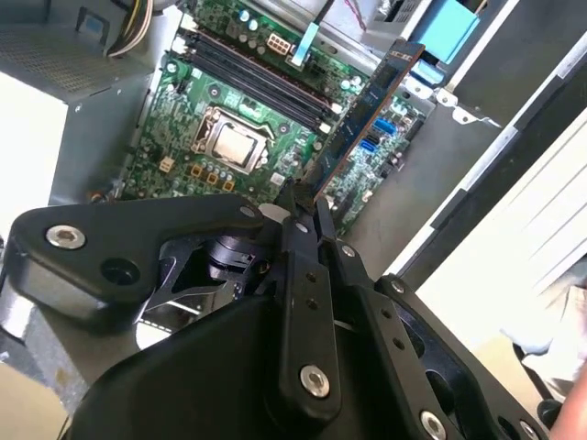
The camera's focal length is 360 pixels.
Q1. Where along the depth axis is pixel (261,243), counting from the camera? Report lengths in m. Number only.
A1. 0.114

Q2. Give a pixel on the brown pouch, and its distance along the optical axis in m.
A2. Not in view

